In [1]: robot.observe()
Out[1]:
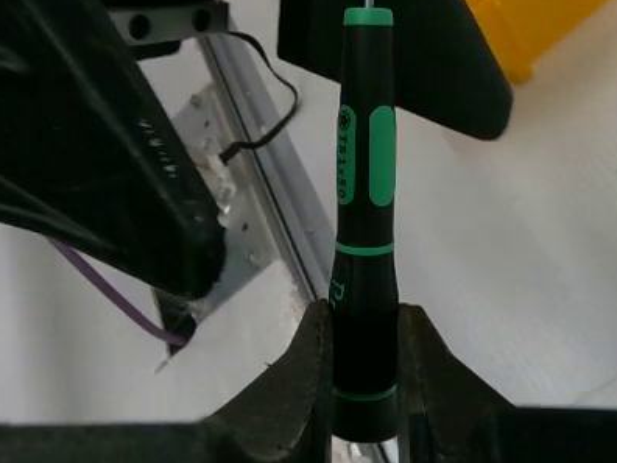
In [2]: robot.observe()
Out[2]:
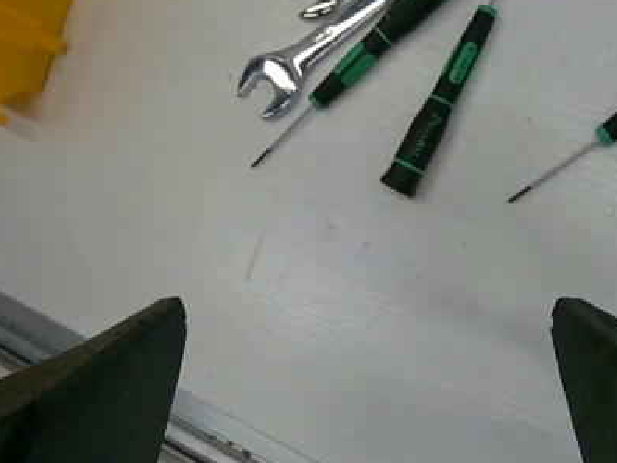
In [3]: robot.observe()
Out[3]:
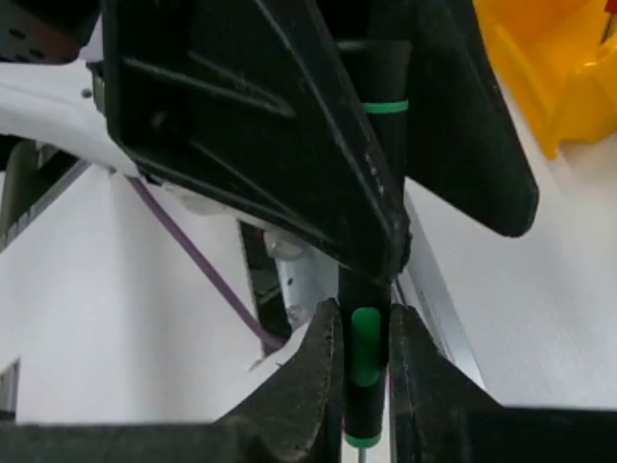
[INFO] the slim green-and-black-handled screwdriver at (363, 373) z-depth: 0.13 meters
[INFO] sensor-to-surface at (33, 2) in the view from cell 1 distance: 0.08 meters
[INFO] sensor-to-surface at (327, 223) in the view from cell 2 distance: 0.32 meters
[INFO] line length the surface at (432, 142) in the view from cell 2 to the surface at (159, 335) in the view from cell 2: 0.19 meters
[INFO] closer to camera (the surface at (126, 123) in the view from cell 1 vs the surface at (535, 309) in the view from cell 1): the surface at (126, 123) in the view from cell 1
